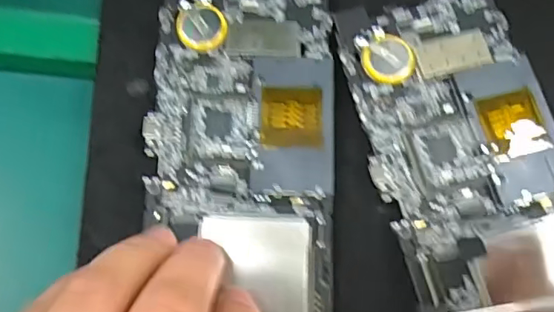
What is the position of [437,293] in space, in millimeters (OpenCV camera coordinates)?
(60, 52, 198)

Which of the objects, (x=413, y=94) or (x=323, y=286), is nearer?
(x=323, y=286)

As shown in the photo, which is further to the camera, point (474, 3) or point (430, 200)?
point (474, 3)

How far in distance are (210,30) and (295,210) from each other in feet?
0.274

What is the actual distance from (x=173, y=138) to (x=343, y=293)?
92 mm

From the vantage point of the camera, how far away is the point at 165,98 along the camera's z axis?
0.212m

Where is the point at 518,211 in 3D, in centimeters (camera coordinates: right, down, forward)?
(9.4, 2.2, 20.9)

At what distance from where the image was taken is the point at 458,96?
0.712ft

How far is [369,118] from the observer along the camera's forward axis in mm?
213

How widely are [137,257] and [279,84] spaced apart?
0.095 meters

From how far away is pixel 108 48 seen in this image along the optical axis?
0.737 ft

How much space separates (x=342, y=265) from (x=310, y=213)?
25 millimetres

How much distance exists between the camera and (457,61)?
0.718 feet

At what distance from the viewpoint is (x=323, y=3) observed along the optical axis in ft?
0.744

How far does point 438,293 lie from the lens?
0.198 m

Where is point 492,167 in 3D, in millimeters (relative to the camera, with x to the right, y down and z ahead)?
(84, 4, 210)

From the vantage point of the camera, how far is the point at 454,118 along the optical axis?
0.216 metres

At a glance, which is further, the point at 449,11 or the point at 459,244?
the point at 449,11

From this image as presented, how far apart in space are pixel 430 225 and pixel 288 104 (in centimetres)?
7.3

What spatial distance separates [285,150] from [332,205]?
29mm

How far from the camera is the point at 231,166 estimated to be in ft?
0.681
